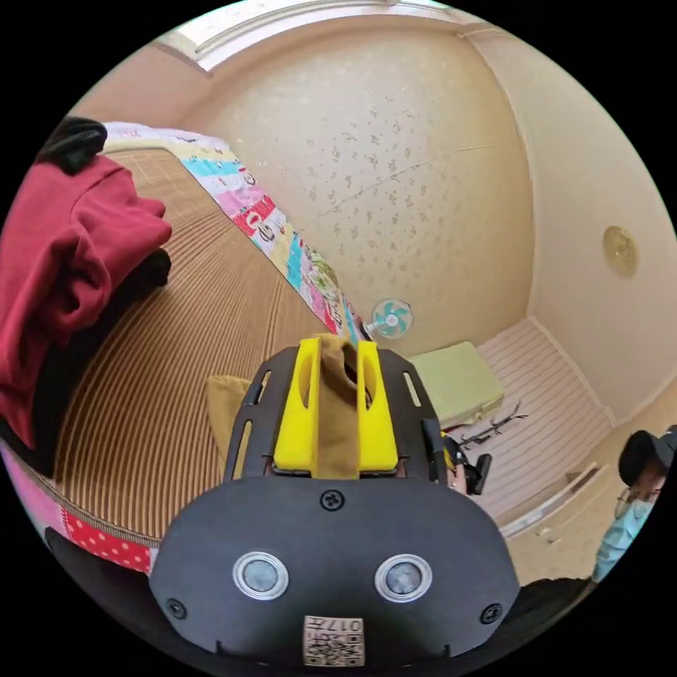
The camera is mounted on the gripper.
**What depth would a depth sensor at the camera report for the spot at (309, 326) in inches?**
Roughly 33 inches from the viewpoint.

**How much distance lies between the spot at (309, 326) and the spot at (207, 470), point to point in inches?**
I'd say 26 inches.

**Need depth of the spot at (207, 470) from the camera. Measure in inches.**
The spot at (207, 470) sits about 9 inches away.

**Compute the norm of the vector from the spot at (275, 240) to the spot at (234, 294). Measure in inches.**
24 inches

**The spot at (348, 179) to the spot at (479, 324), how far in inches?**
About 95 inches.

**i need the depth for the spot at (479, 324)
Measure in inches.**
Close to 93 inches.

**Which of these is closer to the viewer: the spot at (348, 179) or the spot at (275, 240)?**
The spot at (275, 240) is nearer.

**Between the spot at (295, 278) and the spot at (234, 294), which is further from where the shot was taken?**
Looks like the spot at (295, 278).

